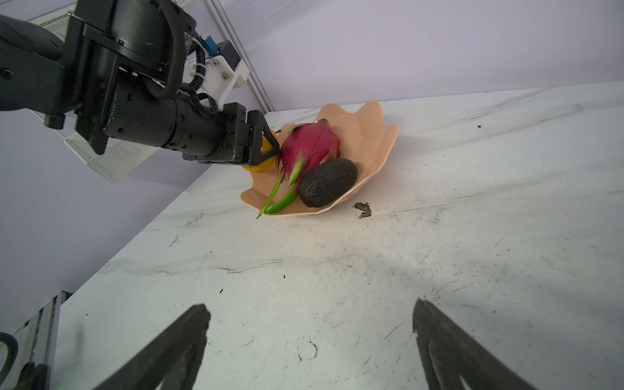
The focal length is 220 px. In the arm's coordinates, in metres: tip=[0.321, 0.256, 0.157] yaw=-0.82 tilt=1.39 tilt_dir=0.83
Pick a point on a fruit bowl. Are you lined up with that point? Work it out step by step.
Fruit bowl: pixel (367, 138)
Where the gripper would land if lowered straight down: below the picture
Error right in the picture ≈ 0.066 m
Error up in the picture ≈ 0.287 m
Picture right, in the arm's axes = (cos(yaw), sin(yaw)) = (cos(-0.82), sin(-0.82)) = (0.682, -0.731)
Picture up, in the arm's axes = (-sin(yaw), cos(yaw)) = (0.731, 0.682)
Move = error right × picture right + error up × picture up = 0.066 × (0.682, -0.731) + 0.287 × (0.731, 0.682) = (0.255, 0.147) m
Goal = tip + move = (0.321, 0.256) + (0.255, 0.147) = (0.576, 0.403) m
Distance to move = √(0.255² + 0.147²) = 0.294 m
Lined up (within 0.02 m)? 0.294 ≥ 0.02, so no
